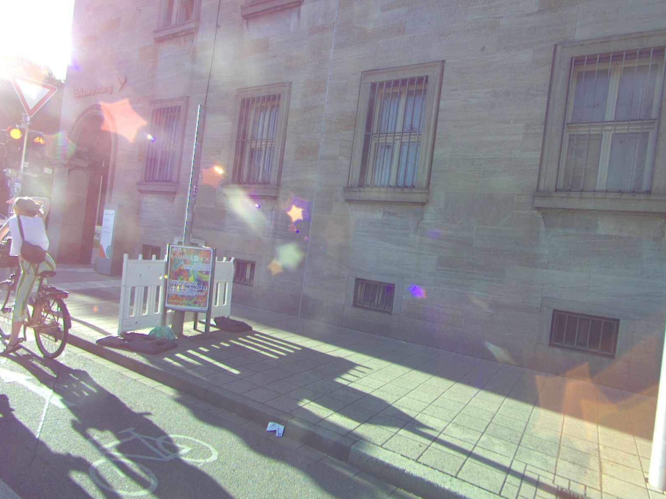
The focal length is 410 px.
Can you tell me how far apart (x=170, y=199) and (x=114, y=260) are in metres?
2.44

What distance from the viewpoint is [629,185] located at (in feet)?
19.4

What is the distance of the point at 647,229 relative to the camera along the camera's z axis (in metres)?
5.50

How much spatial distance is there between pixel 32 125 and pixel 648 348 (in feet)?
159

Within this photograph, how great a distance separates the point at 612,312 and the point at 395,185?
3.98 meters

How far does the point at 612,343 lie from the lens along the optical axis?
5688 mm

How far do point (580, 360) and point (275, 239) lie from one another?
5.90 m

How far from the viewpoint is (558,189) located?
247 inches

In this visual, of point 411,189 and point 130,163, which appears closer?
point 411,189

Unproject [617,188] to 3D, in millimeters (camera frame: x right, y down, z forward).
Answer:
(4141, -844, 5954)

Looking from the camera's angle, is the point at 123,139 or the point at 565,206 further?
the point at 123,139

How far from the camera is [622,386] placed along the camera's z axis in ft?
17.9

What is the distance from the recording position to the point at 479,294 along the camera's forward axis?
6.57 m

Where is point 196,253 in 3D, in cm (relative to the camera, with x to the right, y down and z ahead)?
(-192, 6, 581)

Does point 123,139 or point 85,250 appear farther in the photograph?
point 85,250

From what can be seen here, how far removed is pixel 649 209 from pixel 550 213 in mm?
1172

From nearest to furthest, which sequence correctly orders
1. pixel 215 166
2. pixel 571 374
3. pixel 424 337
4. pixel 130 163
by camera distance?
pixel 571 374 → pixel 424 337 → pixel 215 166 → pixel 130 163

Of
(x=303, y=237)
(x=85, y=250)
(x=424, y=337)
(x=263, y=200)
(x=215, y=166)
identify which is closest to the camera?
(x=424, y=337)

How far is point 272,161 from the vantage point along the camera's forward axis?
30.0 feet

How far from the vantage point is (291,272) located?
8563 mm

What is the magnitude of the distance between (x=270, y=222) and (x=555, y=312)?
5701 millimetres

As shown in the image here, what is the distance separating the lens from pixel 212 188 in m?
9.99

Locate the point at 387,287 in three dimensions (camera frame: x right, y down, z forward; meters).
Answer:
(1.00, 0.67, 7.57)
